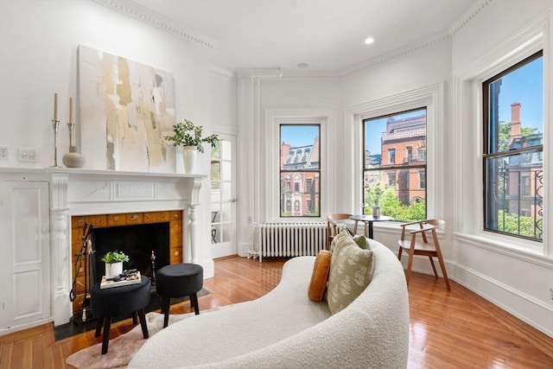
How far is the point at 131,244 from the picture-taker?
320 centimetres

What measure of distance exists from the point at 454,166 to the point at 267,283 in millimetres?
2756

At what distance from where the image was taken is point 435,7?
310 cm

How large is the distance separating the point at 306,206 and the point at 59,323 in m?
3.51

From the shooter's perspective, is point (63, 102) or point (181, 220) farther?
point (181, 220)

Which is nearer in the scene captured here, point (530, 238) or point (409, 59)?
point (530, 238)

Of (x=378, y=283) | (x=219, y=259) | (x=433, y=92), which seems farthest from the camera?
(x=219, y=259)

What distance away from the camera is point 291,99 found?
15.5 feet

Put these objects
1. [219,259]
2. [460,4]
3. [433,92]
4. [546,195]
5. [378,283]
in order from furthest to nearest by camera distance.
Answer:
1. [219,259]
2. [433,92]
3. [460,4]
4. [546,195]
5. [378,283]

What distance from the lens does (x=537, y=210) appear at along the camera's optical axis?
258 centimetres

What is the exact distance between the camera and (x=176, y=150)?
11.0 ft

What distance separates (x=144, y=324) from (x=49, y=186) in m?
1.51

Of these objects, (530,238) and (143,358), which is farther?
(530,238)

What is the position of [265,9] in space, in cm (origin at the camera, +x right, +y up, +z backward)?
(-12, 196, -310)

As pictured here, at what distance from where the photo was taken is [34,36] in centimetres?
246

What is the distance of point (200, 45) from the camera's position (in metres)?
3.64

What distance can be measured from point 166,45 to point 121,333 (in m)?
3.07

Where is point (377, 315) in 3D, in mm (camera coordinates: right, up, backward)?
(320, -418, -885)

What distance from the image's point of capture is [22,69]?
2.40 metres

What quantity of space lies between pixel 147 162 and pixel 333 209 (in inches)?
117

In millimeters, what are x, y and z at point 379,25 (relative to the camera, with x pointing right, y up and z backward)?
(1272, 1959, -3430)

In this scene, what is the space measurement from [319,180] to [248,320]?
357cm

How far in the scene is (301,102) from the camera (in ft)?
15.5
